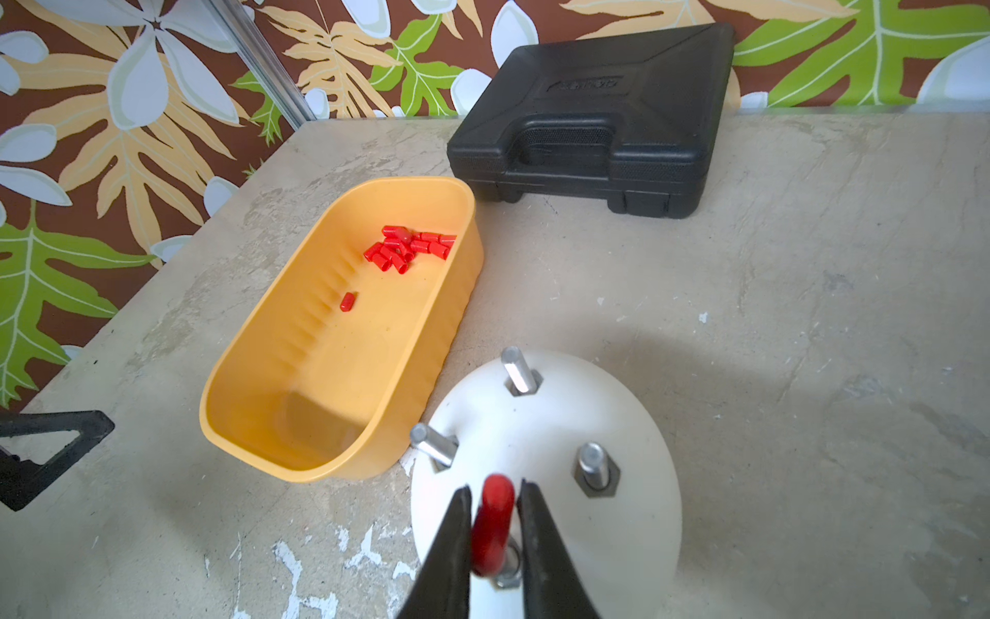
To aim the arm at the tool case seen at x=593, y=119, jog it 82 mm right and 90 mm up.
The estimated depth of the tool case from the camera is 295 mm.
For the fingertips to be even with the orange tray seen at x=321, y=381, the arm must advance 188 mm.
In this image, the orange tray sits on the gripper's left.
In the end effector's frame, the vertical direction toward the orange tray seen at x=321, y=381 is down.
